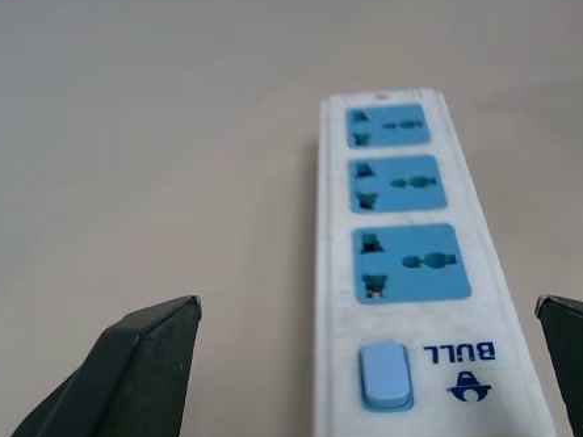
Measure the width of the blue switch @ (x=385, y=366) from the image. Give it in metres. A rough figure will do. About 0.01 metres.
